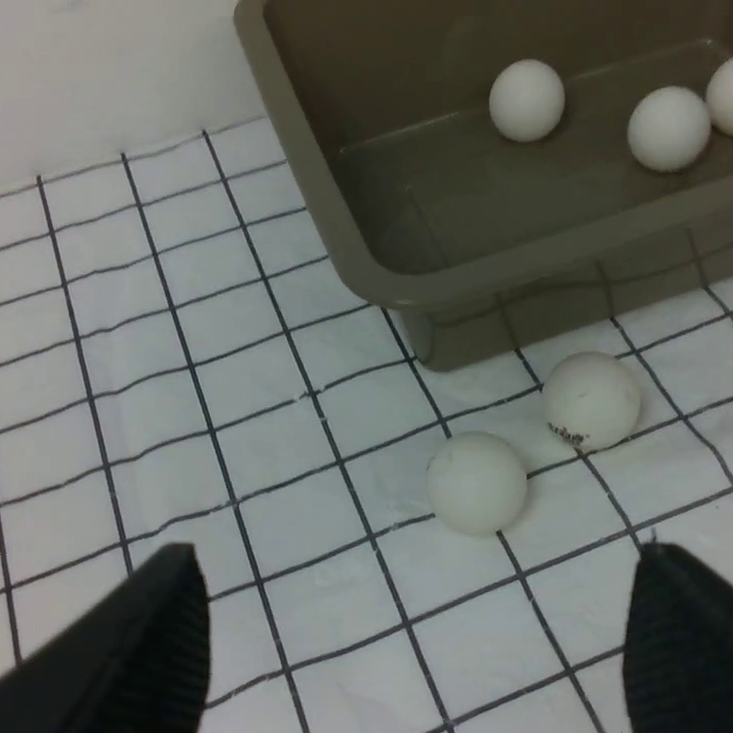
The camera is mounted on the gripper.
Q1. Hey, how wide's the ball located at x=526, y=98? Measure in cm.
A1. 4 cm

